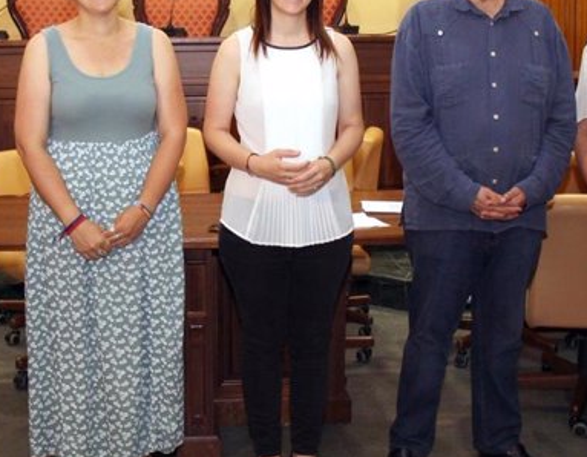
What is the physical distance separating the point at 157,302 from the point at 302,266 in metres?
0.39

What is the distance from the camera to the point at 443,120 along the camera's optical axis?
2.78 meters

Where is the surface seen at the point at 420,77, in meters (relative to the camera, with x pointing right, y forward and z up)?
(0.33, 2.79, 0.40)

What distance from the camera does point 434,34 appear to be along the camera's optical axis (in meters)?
2.77

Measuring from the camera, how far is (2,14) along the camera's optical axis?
7.55 metres

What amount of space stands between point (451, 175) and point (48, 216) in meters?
1.03

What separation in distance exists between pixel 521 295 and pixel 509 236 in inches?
6.9

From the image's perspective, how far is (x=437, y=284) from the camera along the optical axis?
2879mm

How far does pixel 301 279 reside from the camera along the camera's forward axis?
272 centimetres

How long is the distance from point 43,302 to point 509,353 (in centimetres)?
126

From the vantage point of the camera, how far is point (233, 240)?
2.71 metres

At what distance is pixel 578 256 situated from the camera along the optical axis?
346 cm

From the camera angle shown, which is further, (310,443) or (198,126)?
(198,126)

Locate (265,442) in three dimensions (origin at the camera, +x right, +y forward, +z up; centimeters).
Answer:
(-7, 285, -57)

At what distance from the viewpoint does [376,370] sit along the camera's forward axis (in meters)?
4.20

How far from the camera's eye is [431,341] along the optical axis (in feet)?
9.66

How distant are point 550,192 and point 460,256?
0.29m

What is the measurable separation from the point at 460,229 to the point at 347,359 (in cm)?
164

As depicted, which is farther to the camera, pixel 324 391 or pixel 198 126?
pixel 198 126

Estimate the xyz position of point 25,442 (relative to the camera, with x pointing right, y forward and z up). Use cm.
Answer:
(-85, 340, -68)
